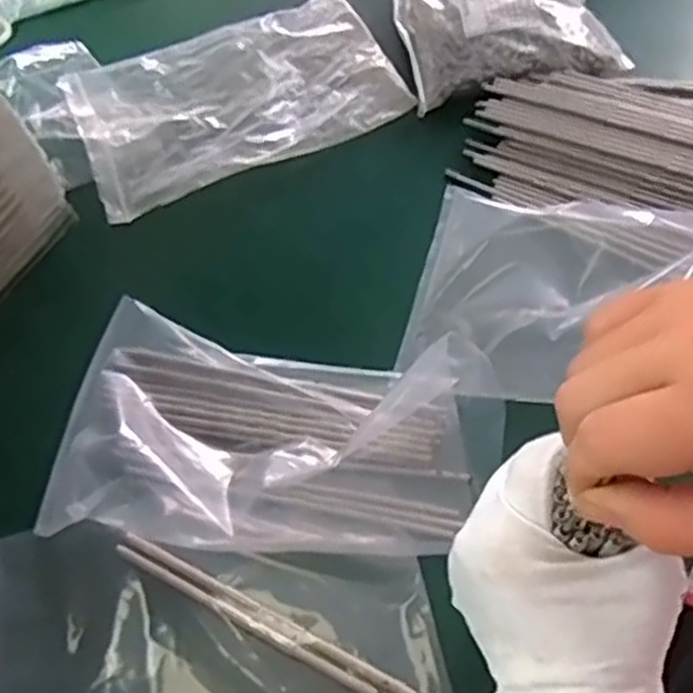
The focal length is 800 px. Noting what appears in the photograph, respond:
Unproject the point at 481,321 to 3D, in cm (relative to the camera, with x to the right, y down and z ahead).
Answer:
(10.1, -1.9, 59.2)

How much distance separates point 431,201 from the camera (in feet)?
2.18

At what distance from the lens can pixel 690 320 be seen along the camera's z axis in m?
0.24

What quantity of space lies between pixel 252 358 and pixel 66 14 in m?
0.47

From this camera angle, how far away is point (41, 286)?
67.2 centimetres

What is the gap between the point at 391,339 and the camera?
603mm

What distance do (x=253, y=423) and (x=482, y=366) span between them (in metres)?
0.17

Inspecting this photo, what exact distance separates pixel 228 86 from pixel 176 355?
0.945ft

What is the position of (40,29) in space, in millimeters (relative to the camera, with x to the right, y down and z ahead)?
(-310, -322, 821)

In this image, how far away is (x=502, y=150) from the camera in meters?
0.67

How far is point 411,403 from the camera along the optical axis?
57.0cm

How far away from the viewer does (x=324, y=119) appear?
2.330ft

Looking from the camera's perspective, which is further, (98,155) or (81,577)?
(98,155)

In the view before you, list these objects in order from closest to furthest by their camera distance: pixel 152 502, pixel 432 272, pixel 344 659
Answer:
1. pixel 344 659
2. pixel 152 502
3. pixel 432 272

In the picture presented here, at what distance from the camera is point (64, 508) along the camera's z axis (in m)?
0.55

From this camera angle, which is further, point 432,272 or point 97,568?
point 432,272

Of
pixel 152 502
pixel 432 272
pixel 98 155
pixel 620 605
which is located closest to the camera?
pixel 620 605

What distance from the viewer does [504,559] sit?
279 mm

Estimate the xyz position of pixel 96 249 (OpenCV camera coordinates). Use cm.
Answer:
(-20.8, -8.1, 67.2)

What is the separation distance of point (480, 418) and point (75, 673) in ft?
1.04

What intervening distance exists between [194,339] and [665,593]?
16.16 inches

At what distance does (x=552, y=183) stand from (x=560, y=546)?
44.1 cm

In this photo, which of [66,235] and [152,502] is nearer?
[152,502]
